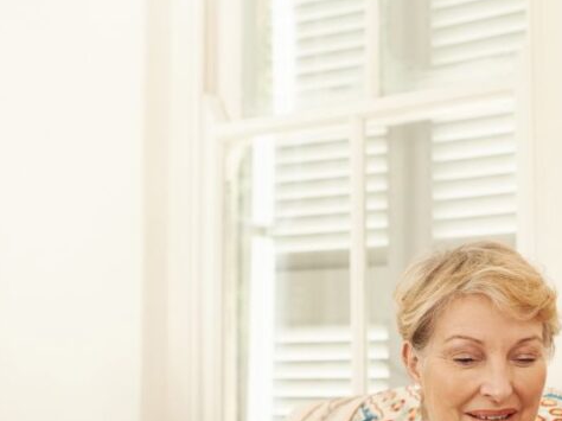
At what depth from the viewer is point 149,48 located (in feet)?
10.3

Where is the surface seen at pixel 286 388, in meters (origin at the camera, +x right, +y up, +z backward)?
(0.01, -0.45, -2.96)

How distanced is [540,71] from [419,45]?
43 centimetres

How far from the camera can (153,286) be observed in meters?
3.08

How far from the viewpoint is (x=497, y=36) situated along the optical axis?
2667 mm

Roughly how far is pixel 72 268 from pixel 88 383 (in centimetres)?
32

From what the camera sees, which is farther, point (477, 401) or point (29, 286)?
point (29, 286)

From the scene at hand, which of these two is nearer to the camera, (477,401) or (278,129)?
(477,401)

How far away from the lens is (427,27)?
2803mm

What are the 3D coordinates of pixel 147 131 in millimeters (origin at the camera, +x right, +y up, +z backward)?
(-348, 206, -3119)

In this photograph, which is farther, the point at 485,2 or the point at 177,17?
the point at 177,17

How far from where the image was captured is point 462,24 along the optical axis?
273 cm

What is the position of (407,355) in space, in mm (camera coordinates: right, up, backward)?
(183, -209, -1701)

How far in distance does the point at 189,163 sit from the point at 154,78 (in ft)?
0.78

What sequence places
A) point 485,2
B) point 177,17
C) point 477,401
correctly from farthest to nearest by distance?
point 177,17
point 485,2
point 477,401

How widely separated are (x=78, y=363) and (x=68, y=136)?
62cm

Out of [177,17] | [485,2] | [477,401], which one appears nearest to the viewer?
[477,401]

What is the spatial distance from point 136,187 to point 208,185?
0.19m

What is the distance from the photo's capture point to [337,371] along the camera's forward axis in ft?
9.41

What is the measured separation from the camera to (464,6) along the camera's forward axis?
2736mm

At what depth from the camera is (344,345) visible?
2.86m

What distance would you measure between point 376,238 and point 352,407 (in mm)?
760

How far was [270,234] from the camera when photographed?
3.05 metres
